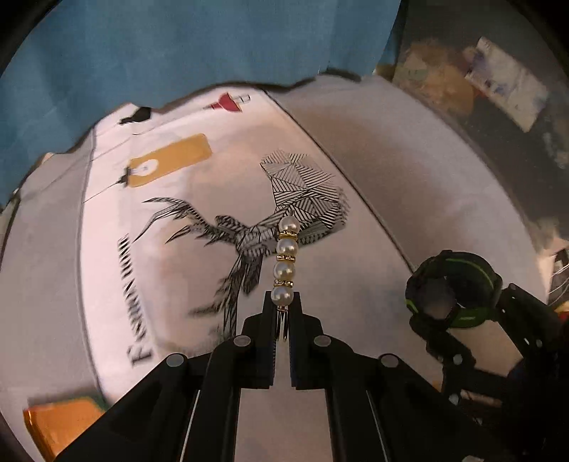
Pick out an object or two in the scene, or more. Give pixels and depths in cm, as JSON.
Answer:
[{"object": "watch", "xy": [452, 291], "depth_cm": 10.1}, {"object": "white printed cloth", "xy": [159, 270], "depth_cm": 17.1}]

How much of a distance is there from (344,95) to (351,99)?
0.063ft

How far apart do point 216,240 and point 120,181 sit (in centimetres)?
16.9

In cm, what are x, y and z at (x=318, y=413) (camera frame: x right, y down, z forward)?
(2.7, 13.1, 12.7)

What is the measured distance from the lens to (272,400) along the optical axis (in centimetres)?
13.1

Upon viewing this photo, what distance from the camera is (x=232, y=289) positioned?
0.169 metres

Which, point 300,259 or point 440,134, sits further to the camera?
point 440,134

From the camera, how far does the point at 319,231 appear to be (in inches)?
7.79

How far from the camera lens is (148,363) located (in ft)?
0.438

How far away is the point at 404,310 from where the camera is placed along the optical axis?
0.167 meters

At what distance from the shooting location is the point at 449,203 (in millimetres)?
229

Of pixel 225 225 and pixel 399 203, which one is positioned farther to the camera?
pixel 399 203

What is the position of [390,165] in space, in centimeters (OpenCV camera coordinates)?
(13.9, -9.8, 24.8)

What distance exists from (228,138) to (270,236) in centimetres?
15.1

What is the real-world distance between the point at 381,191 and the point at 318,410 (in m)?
0.225

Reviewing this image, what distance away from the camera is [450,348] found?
0.096m

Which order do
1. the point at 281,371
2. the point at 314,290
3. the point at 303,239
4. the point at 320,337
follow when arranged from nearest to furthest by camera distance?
the point at 320,337 → the point at 281,371 → the point at 314,290 → the point at 303,239

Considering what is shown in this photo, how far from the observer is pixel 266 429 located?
0.391ft
